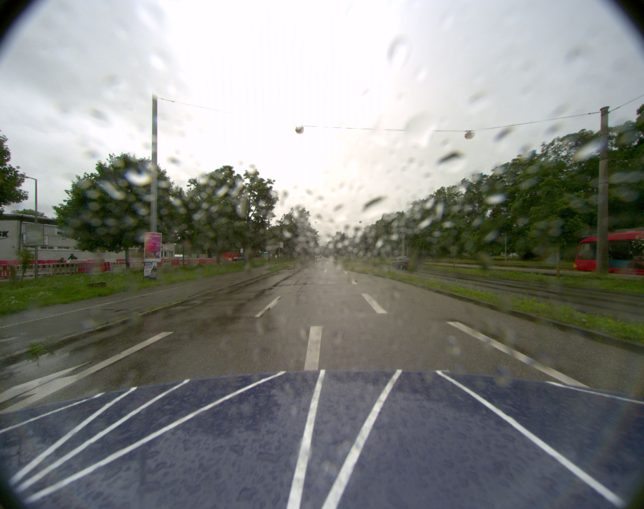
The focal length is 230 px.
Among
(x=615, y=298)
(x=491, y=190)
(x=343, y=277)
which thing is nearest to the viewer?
(x=615, y=298)

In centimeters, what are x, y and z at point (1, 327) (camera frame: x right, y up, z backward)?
(-804, -175, -564)

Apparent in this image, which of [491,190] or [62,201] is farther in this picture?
[491,190]

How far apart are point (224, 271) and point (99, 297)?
12.5 meters

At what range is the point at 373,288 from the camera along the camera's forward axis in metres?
10.9

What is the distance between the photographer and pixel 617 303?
27.2ft

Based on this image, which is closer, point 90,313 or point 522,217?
point 90,313

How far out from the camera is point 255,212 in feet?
93.2

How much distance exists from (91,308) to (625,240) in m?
30.9

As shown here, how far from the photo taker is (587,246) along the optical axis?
1896cm

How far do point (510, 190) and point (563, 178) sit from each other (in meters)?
7.70

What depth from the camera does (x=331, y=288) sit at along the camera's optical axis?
1119 centimetres

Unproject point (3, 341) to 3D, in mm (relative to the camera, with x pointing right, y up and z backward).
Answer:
(-6413, -1694, -4532)

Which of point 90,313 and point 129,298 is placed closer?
point 90,313

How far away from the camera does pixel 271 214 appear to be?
98.7ft

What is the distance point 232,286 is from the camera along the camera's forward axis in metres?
12.5

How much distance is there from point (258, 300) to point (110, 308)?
4.70 m

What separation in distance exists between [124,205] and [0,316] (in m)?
15.8

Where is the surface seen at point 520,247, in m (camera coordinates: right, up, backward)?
(28.31, 1.39, -32.40)

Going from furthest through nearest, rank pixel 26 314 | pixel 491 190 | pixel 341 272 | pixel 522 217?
1. pixel 491 190
2. pixel 522 217
3. pixel 341 272
4. pixel 26 314

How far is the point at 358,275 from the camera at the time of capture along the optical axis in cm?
1811

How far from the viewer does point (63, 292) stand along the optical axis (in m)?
8.30

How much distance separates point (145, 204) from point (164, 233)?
277 cm
